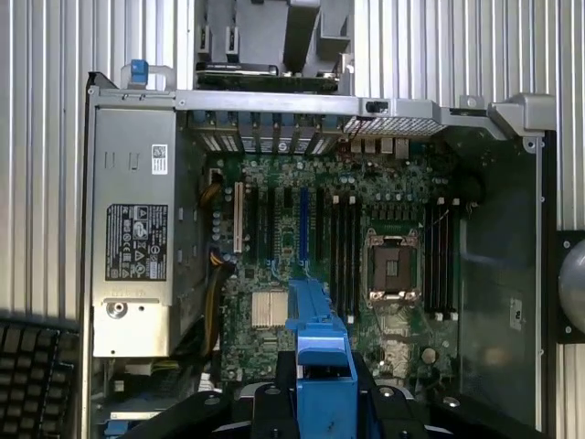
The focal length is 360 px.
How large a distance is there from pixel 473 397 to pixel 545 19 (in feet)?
1.739

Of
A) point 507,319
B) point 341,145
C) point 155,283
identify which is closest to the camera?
point 155,283

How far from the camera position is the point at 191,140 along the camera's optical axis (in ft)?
1.191

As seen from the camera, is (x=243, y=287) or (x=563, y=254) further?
(x=563, y=254)

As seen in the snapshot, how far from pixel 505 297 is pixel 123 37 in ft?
1.822

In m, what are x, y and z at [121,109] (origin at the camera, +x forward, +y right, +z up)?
(0.300, -0.143, 0.096)

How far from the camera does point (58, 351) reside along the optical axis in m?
0.429

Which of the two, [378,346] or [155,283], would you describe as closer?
[155,283]

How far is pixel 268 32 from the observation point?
470mm

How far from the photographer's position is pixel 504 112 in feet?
1.074

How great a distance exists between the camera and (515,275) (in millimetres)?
367

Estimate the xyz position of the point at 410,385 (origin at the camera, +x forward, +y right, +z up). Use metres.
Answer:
(0.470, 0.156, -0.213)

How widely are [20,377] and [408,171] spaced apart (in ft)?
1.760

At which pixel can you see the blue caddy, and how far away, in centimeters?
(322, 361), 11.2 centimeters

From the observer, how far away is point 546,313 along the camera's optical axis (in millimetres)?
328

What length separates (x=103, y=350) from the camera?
11.76 inches

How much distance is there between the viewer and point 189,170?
0.360 m

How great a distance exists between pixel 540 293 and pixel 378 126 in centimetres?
22.0
